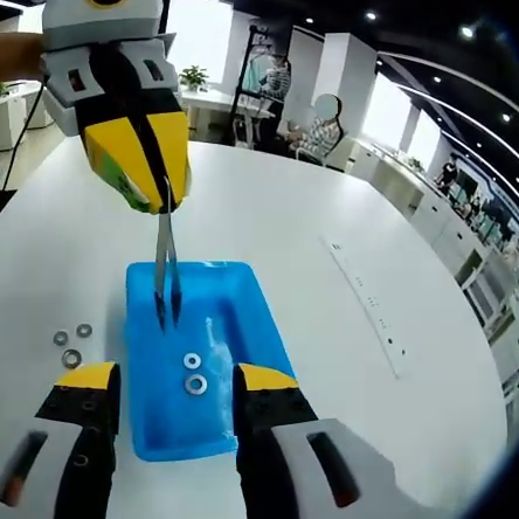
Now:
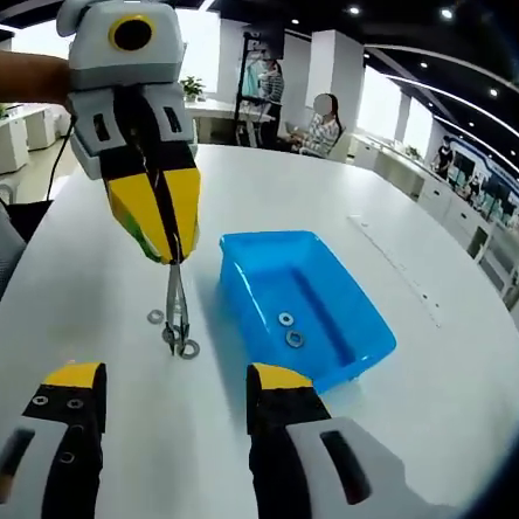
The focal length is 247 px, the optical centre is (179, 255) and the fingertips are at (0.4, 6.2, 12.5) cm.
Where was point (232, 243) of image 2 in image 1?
[138, 273]
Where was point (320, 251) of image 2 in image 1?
[250, 286]
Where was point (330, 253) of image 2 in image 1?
[259, 289]
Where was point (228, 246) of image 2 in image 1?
[132, 278]
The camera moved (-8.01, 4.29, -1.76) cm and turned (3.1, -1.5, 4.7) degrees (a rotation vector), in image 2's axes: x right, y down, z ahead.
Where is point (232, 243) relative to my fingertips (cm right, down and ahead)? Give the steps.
In image 1: (138, 273)
Lens distortion: small
Without the rotation = (138, 273) rotated by (-3.1, 1.5, -4.7) degrees = (147, 289)
Disparity in x = 147 - 232 = -85 px
Pixels from centre = 147 - 179 = -32 px
Depth = (focal length * move right - pixels from centre * move ahead) / disparity = (247 * (-8.01) - (-32) * (-1.76)) / (-85) = (-1978.47 - 56.32) / (-85) = -2034.79 / (-85) = 23.9 cm
Right of the camera = (x - centre x) * depth / focal length = (232 - 179) * 23.9 / 247 = 5.1 cm
Down from the camera = (y - centre y) * depth / focal length = (243 - 255) * 23.9 / 247 = -1.2 cm
Offset = (right, down, depth) - fingertips = (5.1, -1.2, 23.9) - (0.4, 6.2, 12.5) = (4.7, -7.4, 11.4) cm
Would the fingertips close on that exact spot? no
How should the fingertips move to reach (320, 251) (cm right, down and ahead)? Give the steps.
In image 1: (250, 286)
Lens distortion: too large to triangulate
Estimated depth ~ 24.5 cm
Right of the camera ~ 15.9 cm
Down from the camera ~ -0.4 cm
Offset = (right, down, depth) - fingertips = (15.9, -0.4, 24.5) - (0.4, 6.2, 12.5) = (15.5, -6.6, 12.0) cm
Would the fingertips close on that exact spot? no
